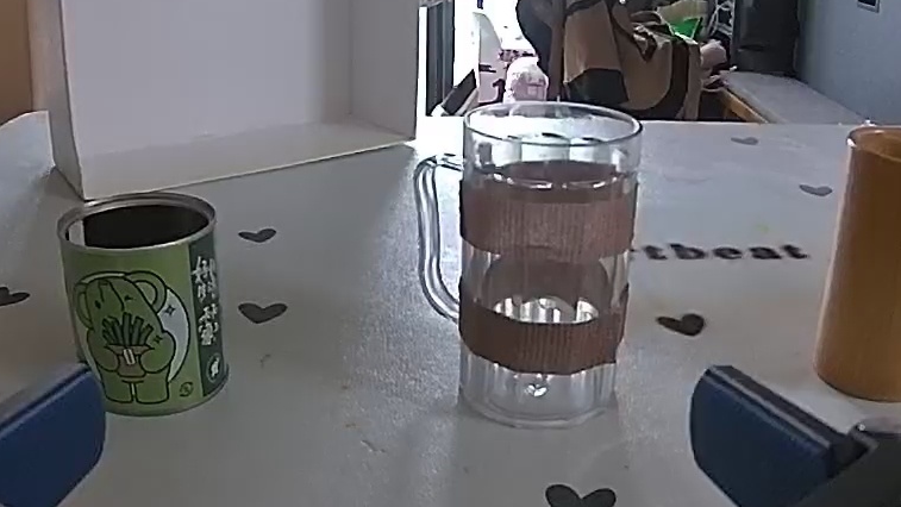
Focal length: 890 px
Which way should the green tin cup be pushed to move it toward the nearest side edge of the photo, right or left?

left

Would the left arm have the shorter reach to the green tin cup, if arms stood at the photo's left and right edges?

yes

